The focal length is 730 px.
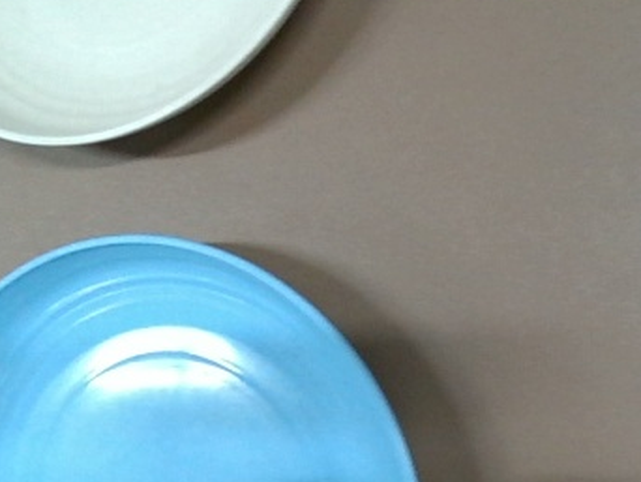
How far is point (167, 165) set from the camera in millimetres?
280

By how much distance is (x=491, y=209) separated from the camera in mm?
235

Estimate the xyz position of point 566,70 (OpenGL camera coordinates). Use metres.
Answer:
(0.079, 0.054, -0.230)

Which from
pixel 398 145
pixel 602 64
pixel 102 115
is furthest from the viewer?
pixel 102 115

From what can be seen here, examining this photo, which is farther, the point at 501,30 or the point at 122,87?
the point at 122,87

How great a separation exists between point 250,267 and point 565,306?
0.330 ft

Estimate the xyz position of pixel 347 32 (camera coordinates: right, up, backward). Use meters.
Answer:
(0.010, 0.072, -0.258)

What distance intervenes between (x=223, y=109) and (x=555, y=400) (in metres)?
0.15

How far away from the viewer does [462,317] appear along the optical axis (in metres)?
0.23

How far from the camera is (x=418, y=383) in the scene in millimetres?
238

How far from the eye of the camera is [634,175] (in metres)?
0.22

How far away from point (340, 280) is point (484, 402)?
0.06 metres

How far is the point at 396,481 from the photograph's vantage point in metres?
0.22

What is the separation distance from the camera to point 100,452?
10.77 inches

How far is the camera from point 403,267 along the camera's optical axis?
0.24m

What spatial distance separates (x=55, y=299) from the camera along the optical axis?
0.27 metres

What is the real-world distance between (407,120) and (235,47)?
0.07 m

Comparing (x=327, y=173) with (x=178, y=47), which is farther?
(x=178, y=47)

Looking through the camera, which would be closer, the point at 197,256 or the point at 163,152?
the point at 197,256

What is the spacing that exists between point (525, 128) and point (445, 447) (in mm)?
107

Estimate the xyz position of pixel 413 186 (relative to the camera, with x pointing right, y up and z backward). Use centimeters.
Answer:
(3.1, 1.8, -24.5)

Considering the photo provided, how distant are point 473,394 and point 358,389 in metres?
0.04

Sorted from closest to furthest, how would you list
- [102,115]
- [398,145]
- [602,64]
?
[602,64] → [398,145] → [102,115]
